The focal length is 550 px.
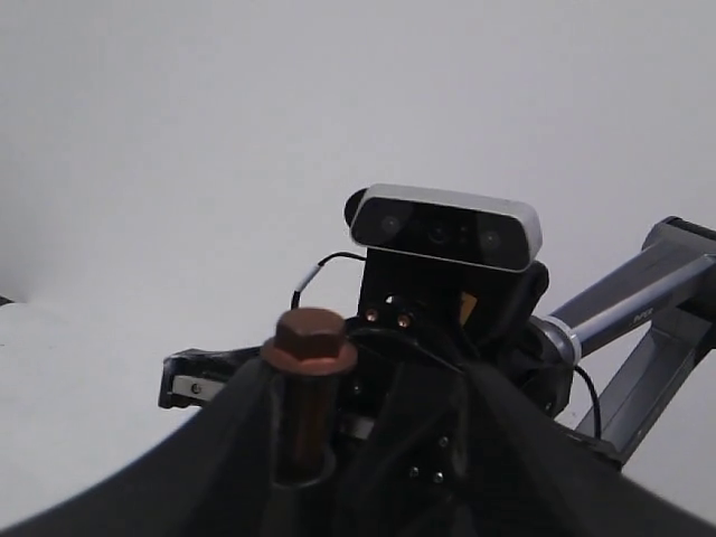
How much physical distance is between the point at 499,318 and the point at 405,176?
1.290 feet

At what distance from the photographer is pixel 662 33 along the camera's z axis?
0.543m

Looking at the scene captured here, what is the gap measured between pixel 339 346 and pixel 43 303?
769mm

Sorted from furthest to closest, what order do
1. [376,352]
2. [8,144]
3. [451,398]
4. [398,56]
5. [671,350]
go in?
[8,144] > [398,56] > [671,350] > [376,352] > [451,398]

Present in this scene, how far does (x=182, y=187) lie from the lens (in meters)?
0.681

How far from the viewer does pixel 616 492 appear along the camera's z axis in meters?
0.072

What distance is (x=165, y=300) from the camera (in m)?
0.728

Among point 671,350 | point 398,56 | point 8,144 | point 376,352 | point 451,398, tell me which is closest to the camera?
point 451,398

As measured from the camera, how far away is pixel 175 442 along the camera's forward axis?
0.082 m

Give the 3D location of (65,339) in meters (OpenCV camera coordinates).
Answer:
(-0.383, 0.124, 0.728)

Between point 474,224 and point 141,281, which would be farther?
point 141,281

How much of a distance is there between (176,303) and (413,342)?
590 mm

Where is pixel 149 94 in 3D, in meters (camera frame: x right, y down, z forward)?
(-0.248, -0.178, 0.659)

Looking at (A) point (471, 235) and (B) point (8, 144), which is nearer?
(A) point (471, 235)

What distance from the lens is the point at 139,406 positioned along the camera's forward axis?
651 millimetres

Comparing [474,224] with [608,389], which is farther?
[608,389]

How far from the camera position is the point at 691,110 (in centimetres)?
55.7

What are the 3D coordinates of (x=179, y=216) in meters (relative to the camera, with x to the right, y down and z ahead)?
(-0.224, -0.035, 0.692)

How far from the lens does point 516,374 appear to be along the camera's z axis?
29.5cm

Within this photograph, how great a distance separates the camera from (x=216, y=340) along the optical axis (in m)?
0.729

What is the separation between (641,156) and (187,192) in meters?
0.515

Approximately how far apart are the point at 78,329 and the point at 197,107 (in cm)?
34.7

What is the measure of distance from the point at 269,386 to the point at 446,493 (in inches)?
3.34
